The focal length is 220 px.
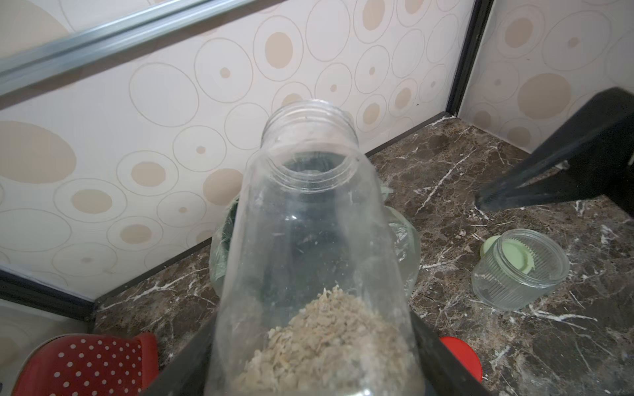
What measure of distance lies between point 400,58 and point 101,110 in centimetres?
64.6

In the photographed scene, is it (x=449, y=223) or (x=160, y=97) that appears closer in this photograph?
(x=160, y=97)

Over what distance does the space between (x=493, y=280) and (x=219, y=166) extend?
22.05 inches

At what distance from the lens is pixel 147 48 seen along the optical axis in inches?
13.62

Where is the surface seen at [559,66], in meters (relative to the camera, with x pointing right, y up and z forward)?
(0.560, 0.281, 0.504)

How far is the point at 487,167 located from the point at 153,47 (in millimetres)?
747

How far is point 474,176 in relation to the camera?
559 millimetres

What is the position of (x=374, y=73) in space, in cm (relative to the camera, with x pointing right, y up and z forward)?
(15.4, 29.9, 56.8)

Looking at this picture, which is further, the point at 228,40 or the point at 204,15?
the point at 228,40

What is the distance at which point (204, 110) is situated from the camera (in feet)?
1.439

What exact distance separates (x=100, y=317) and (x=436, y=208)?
2.684 ft

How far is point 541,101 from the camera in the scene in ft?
1.829

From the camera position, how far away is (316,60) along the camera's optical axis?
1.586ft

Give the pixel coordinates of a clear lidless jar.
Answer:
(309, 223)

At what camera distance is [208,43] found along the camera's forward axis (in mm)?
379

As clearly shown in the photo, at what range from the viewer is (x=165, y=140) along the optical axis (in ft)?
1.432

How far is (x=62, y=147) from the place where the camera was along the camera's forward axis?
36.8cm

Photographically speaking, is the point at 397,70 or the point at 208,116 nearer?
the point at 208,116
